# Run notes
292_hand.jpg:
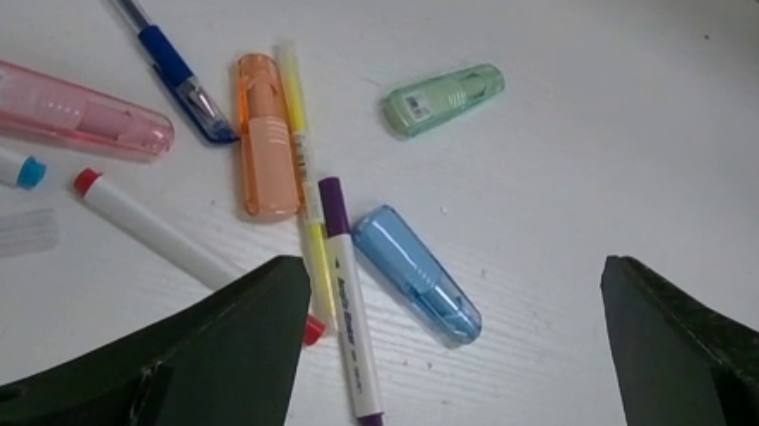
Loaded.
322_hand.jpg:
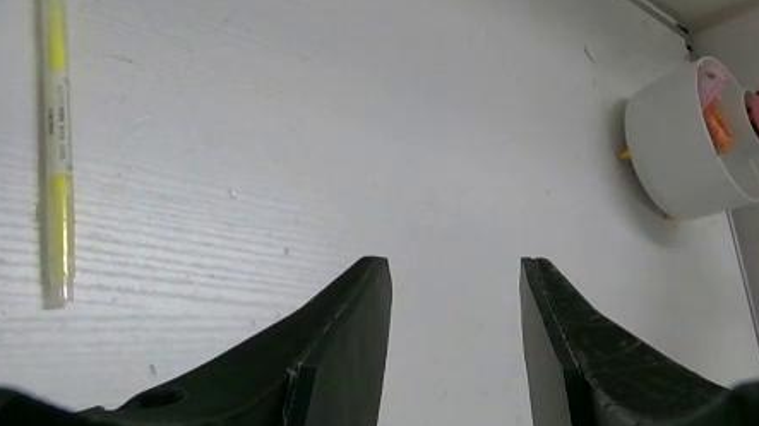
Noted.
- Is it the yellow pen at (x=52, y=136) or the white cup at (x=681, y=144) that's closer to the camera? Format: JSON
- {"estimate": "yellow pen"}
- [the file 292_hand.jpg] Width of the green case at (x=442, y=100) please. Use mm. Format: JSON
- {"estimate_mm": 26}
